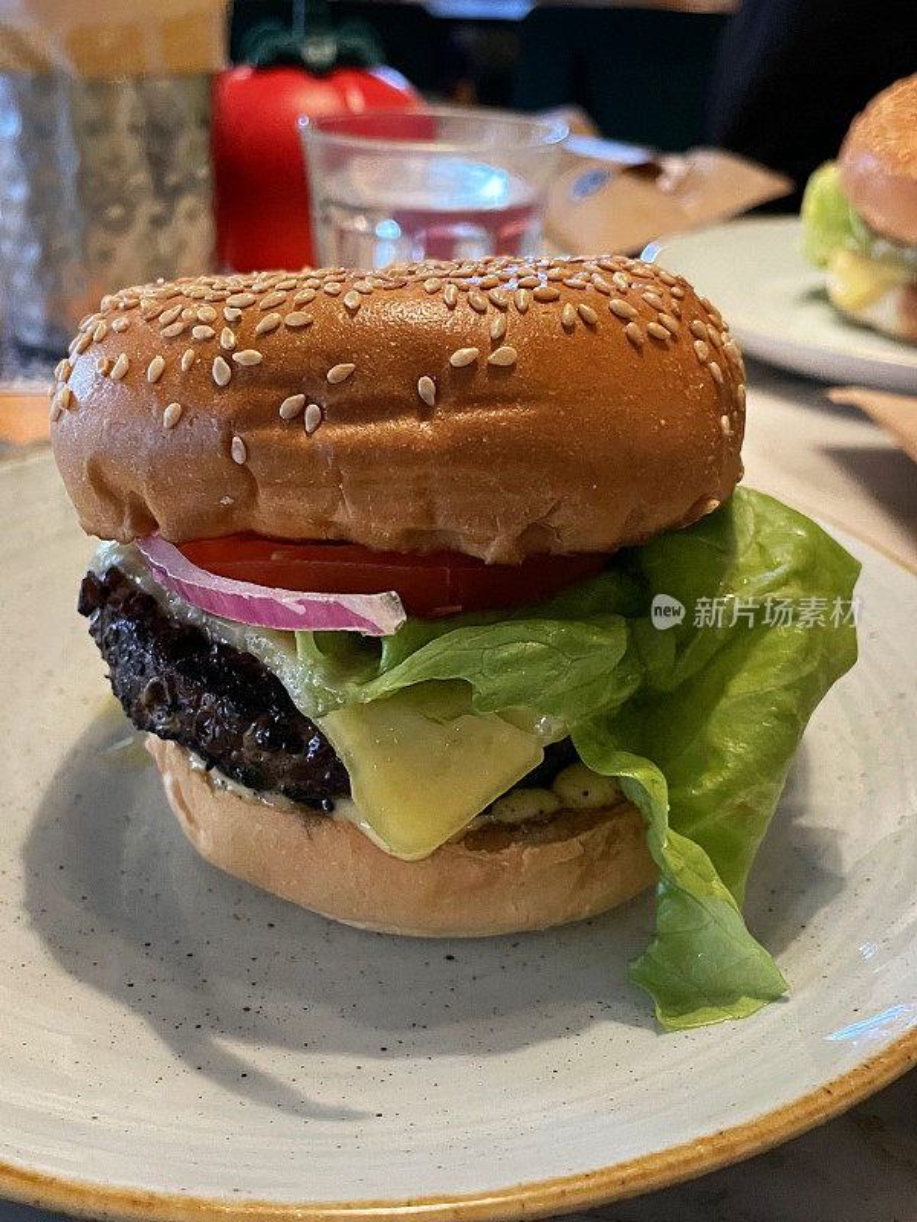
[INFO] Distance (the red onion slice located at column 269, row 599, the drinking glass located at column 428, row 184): 0.267 m
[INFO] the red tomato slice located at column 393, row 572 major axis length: 0.077 m
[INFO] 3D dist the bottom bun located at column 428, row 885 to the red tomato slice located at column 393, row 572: 0.059 m
